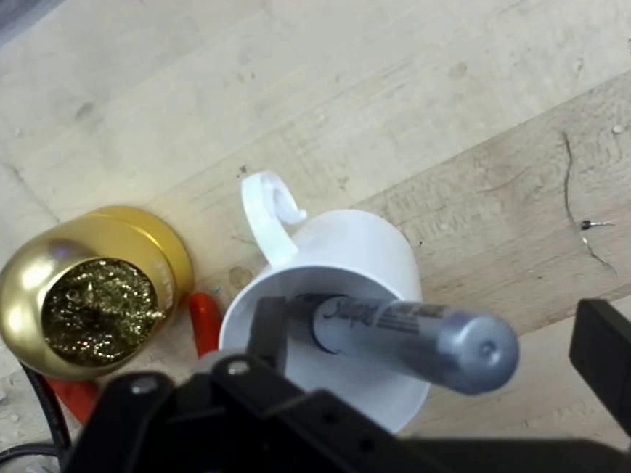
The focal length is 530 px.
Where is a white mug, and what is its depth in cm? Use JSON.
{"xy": [357, 247], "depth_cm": 19.6}
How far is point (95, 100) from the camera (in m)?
0.24
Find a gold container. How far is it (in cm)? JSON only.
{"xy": [96, 313], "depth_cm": 21.4}
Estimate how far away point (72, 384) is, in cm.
28.4
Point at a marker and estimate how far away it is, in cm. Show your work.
Location: (401, 334)
Edge pixels: (406, 375), (423, 303)
Apparent size = sqrt((423 - 406)**2 + (375 - 303)**2) = 74 px
True size ~ 1.9 cm
Depth = focal length * true size / apparent size = 530 * 1.9 / 74 = 13.6 cm
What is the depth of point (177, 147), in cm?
24.5
